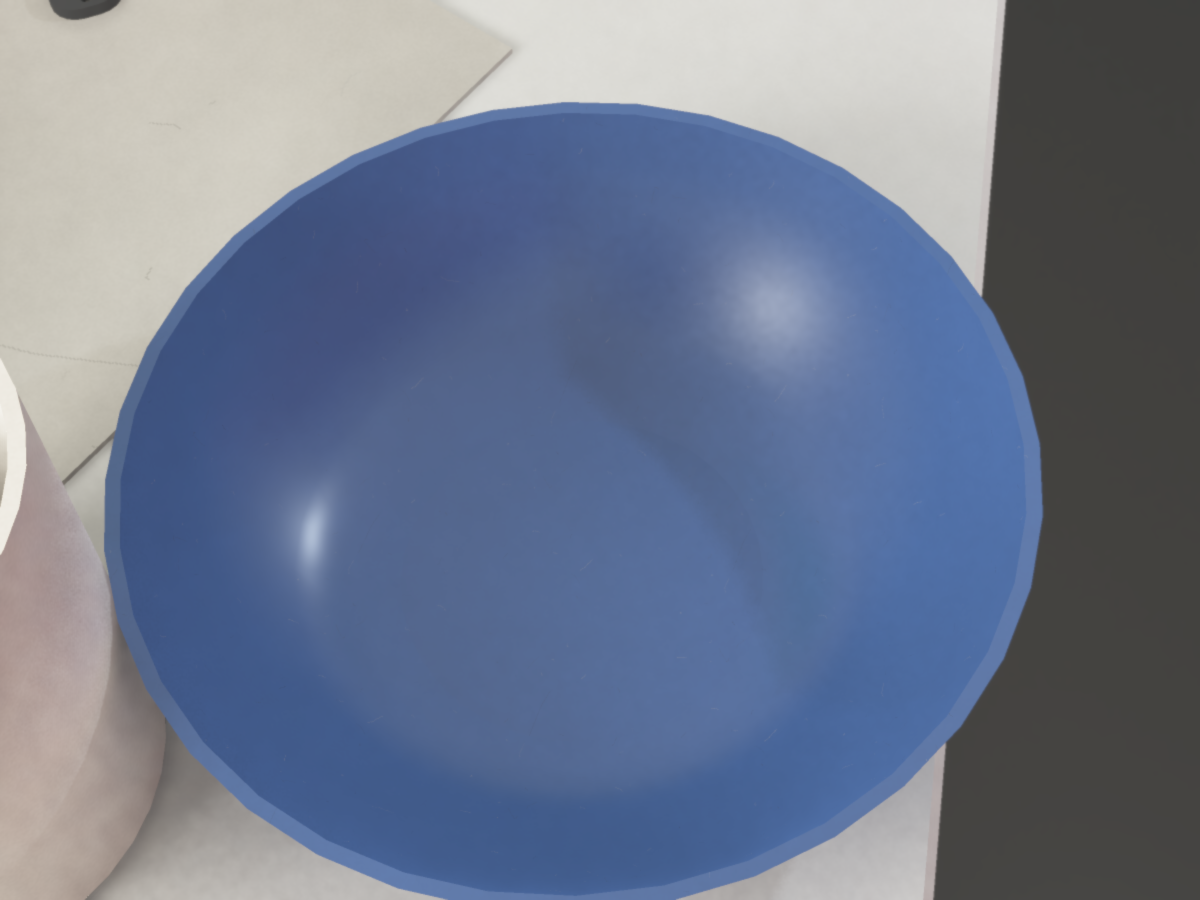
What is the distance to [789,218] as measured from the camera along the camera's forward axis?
1.505 ft

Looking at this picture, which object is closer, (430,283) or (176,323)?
(176,323)

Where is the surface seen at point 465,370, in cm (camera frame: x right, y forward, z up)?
(-2.9, 47.5, 1.7)

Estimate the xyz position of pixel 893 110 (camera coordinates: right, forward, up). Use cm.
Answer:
(7.0, 52.0, 8.1)

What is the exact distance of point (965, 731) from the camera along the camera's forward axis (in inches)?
42.65

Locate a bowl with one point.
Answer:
[573,505]

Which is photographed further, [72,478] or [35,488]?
[72,478]

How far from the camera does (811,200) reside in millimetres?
454

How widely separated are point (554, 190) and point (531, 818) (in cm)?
13.6

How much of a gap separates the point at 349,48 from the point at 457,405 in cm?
11.2

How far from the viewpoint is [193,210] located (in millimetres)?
511

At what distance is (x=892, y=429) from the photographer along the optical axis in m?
0.45

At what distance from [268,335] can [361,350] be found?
0.02 m

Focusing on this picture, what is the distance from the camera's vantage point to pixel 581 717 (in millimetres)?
437

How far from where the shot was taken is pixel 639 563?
45.5 centimetres

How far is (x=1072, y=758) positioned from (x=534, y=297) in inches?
26.45

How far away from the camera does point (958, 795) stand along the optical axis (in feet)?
3.50

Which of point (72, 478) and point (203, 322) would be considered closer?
point (203, 322)
